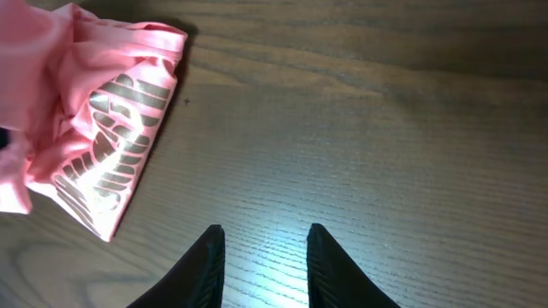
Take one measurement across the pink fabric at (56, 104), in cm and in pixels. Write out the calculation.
Physical span ~ 18.6 cm
Edges: (35, 191), (80, 8)
Apparent span = sqrt((80 - 35)**2 + (191 - 8)**2) = 188 px
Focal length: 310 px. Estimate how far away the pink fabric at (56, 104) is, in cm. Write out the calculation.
Depth = focal length * physical span / apparent span = 310 * 18.6 / 188 = 30.7 cm
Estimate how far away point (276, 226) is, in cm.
23.9
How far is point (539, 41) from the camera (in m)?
0.18
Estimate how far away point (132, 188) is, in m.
0.29
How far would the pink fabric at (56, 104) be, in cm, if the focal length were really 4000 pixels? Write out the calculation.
Depth = focal length * physical span / apparent span = 4000 * 18.6 / 188 = 395.7 cm
